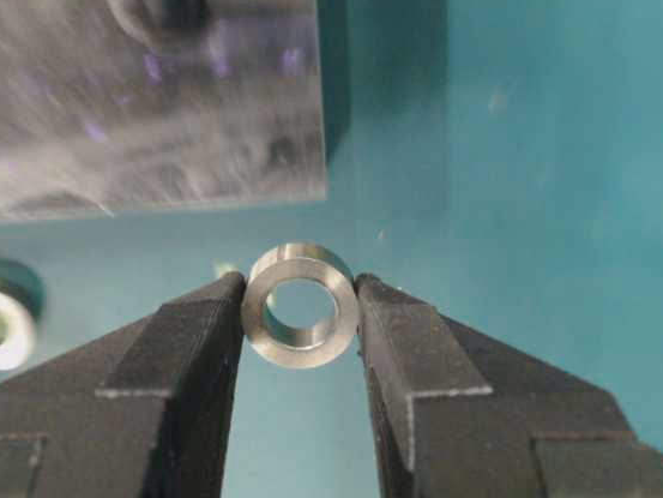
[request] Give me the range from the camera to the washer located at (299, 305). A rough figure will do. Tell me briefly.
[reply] The z-distance from the camera to the washer located at (299, 305) is 25 cm.
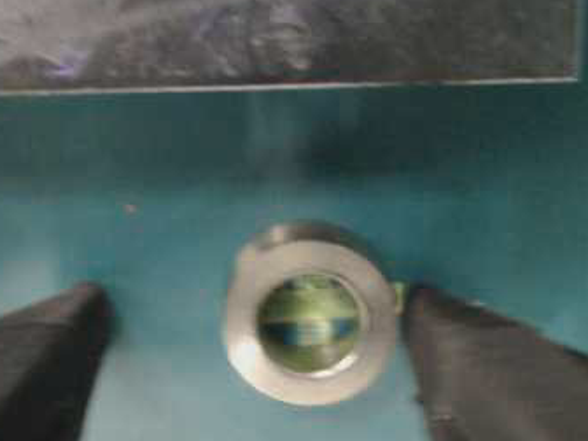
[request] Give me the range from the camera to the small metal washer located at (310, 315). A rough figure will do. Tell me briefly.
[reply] The z-distance from the camera to the small metal washer located at (310, 315) is 17 cm.
